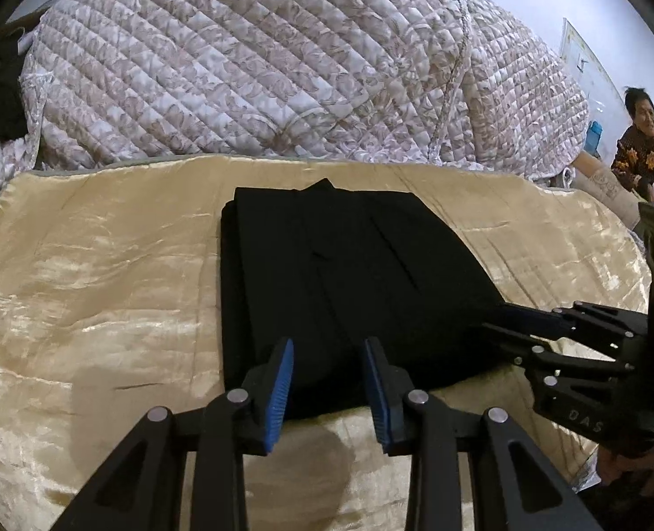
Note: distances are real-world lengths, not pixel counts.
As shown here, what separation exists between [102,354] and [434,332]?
0.721 feet

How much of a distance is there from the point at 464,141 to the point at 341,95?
0.289m

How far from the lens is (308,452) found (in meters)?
0.114

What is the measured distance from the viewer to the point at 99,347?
5.12 inches

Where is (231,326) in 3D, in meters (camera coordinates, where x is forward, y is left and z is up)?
(0.147, 0.055, -0.035)

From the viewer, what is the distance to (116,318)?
0.148 meters

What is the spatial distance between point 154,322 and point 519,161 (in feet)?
2.608

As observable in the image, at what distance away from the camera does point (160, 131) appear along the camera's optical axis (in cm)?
31.9

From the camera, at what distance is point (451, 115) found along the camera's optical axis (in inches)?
16.67

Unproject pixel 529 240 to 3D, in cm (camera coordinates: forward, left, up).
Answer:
(29.5, -27.9, 3.7)

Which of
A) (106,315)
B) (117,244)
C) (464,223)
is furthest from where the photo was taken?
(464,223)

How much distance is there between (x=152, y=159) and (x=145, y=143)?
3.6 cm

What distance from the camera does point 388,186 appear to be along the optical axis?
1.113 feet

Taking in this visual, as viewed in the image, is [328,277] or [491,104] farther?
[491,104]

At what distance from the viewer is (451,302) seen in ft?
0.566

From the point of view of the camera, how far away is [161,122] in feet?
1.021

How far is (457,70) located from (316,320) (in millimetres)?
493

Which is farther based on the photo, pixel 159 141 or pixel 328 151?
pixel 328 151

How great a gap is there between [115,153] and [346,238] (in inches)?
15.77

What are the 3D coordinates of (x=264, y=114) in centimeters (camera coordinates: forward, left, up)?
(35.3, 9.3, 22.7)

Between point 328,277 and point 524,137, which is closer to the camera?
point 328,277

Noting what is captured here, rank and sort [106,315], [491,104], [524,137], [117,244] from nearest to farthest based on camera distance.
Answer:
[106,315], [117,244], [491,104], [524,137]

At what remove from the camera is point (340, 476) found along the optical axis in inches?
4.15
